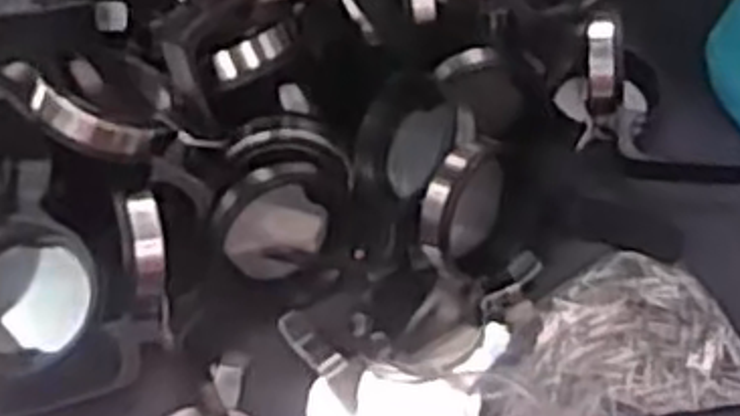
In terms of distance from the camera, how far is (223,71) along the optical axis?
2.029 feet

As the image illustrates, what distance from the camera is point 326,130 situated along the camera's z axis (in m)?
0.649

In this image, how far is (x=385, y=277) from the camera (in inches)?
24.89

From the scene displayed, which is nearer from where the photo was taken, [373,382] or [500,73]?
[373,382]

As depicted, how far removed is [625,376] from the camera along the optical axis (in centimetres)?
58.1

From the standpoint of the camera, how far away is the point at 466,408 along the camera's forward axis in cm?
58.1

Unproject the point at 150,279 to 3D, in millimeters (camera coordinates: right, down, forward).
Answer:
(-100, 33, 596)

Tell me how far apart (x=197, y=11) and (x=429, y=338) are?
19.7 cm

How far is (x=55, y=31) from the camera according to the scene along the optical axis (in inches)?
23.52

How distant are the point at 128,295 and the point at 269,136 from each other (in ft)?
0.347

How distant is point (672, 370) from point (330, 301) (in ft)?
0.552

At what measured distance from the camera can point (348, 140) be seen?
0.649 m

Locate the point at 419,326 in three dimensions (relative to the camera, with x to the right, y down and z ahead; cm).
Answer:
(2.6, 6.0, 63.4)

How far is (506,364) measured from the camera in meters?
0.597

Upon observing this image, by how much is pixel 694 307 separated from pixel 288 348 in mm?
199

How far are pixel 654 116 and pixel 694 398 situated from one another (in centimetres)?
18.5

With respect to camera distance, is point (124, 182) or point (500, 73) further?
point (500, 73)

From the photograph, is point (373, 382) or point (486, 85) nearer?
point (373, 382)

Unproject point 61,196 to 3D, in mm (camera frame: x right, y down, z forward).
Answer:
(-140, -6, 596)

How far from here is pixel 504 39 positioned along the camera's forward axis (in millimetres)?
678

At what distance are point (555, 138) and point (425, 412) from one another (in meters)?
0.183
